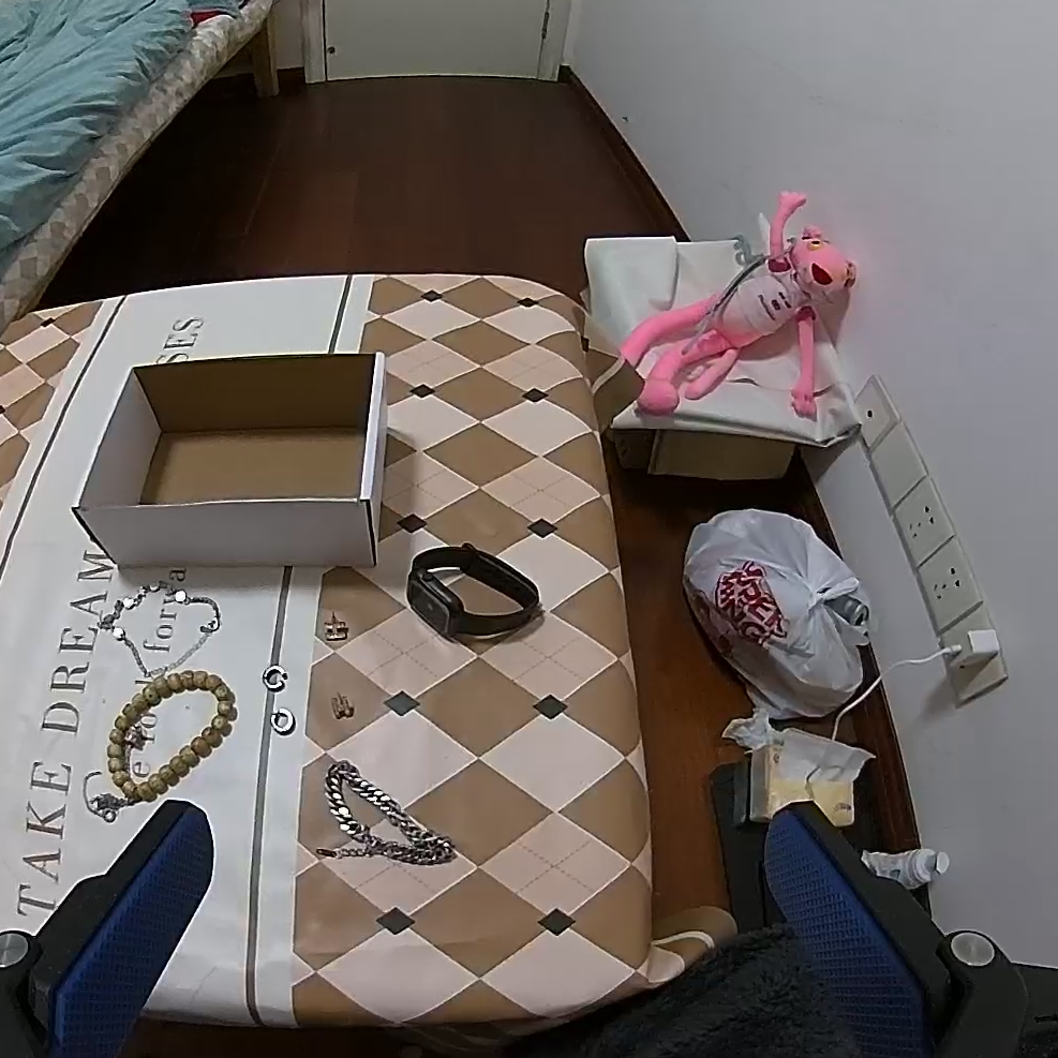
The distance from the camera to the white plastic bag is 28.5 inches.
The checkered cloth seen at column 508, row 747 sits 14.3 inches from the camera.
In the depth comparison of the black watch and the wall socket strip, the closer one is the black watch.
